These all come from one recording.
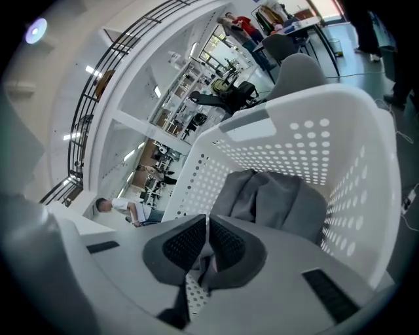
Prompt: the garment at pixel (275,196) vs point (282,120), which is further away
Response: garment at pixel (275,196)

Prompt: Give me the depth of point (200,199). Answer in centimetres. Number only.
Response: 24.2

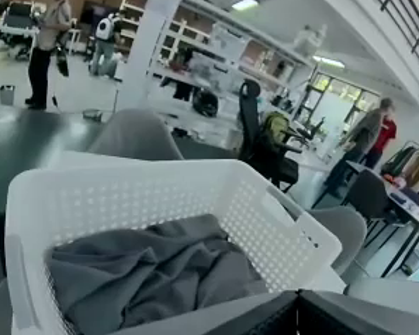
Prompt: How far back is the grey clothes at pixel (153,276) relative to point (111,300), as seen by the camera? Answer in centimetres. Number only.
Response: 5.5

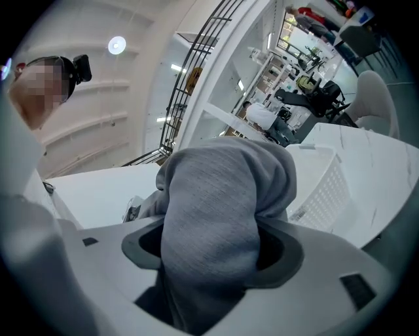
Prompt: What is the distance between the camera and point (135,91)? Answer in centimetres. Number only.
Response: 323.6

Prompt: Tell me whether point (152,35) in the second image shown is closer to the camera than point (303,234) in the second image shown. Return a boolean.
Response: False

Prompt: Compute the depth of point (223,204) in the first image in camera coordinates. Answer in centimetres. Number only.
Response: 21.6

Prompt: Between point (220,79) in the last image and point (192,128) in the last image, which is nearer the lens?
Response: point (220,79) in the last image

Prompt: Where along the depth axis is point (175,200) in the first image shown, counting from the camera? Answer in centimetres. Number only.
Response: 21.7

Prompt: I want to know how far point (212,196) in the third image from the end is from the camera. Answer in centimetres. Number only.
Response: 25.5

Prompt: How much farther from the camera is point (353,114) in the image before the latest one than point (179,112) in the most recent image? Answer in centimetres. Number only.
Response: 185.9

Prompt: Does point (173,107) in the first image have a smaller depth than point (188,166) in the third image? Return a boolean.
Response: False

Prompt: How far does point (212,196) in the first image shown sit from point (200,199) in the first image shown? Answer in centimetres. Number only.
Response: 3.3

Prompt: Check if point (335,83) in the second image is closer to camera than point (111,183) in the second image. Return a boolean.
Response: False

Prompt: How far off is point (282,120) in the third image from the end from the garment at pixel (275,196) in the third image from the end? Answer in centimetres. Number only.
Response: 13.1

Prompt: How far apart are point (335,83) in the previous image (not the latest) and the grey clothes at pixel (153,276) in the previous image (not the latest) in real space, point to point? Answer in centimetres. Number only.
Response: 755.0

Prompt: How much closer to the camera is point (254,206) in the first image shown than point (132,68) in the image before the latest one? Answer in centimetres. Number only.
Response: 220.8

